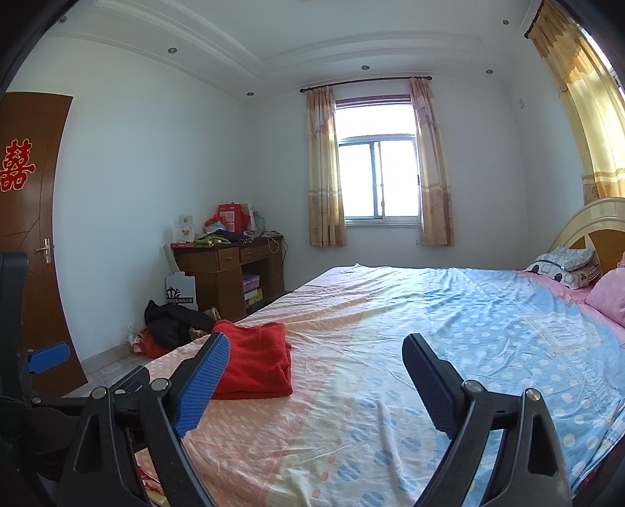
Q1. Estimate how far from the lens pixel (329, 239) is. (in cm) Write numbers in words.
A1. two hundred fifty centimetres

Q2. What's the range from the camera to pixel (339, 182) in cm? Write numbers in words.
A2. two hundred forty centimetres

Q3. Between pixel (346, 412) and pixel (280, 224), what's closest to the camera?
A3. pixel (346, 412)

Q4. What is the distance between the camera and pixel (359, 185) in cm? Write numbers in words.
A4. two hundred forty-six centimetres

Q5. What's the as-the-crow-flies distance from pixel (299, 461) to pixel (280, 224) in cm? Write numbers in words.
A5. two hundred sixty-five centimetres

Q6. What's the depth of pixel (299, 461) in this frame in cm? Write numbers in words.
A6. twenty-five centimetres

